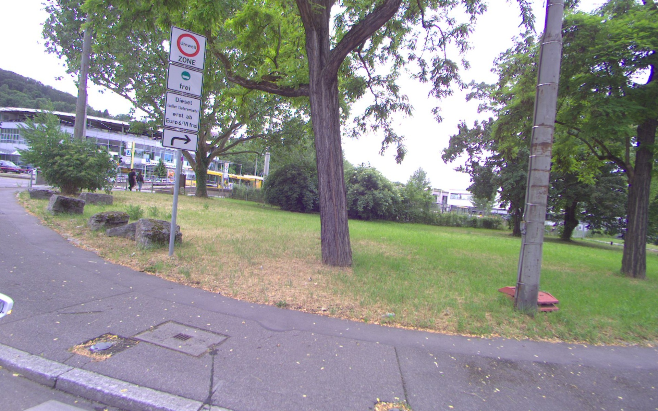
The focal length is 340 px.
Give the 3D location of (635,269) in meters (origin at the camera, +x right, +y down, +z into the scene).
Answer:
(8.50, 1.46, 9.41)

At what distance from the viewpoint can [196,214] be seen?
13.4m

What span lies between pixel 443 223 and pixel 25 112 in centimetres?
9150

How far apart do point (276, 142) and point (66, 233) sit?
1666 centimetres

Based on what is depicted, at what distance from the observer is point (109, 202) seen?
13.2 metres

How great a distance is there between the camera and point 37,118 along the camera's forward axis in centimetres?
7918

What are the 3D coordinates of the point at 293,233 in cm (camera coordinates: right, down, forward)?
(-121, 59, 1119)

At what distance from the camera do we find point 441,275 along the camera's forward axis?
7.13 metres

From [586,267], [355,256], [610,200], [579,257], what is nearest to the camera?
[355,256]

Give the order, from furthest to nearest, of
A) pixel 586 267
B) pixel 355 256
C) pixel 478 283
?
pixel 586 267, pixel 355 256, pixel 478 283

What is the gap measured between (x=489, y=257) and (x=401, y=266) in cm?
497

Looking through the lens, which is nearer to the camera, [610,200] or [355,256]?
[355,256]

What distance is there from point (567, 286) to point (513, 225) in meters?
28.8

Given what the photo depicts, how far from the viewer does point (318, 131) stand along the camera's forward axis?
6409 millimetres

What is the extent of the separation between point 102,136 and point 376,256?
283 feet

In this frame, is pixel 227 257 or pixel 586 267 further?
pixel 586 267

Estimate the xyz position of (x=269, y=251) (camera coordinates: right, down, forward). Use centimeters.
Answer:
(-132, 78, 736)

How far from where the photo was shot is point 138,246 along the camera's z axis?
22.8 feet

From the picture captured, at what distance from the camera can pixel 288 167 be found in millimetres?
27335

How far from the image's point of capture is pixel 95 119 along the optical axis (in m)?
73.2

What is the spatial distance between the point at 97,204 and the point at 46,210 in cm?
292

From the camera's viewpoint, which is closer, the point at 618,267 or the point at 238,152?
the point at 618,267

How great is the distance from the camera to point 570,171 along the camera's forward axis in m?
12.7
